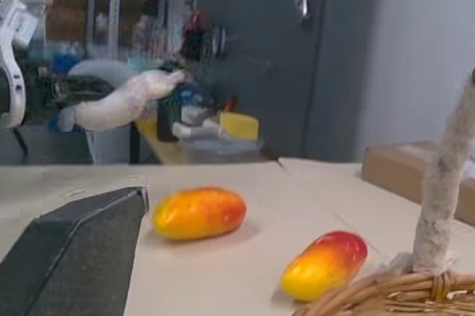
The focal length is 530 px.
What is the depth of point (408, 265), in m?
0.288
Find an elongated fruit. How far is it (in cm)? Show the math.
Pixel: (194, 214)
Edges: (196, 188), (201, 237)
Size in the image = √((201 − 196)² + (237 − 188)²) = 49 px
Actual size ≈ 4.8 cm
Distance = focal length × actual size / size in the image = 530 × 4.8 / 49 = 51.9 cm
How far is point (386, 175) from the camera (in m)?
0.760
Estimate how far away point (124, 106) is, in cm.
51.0
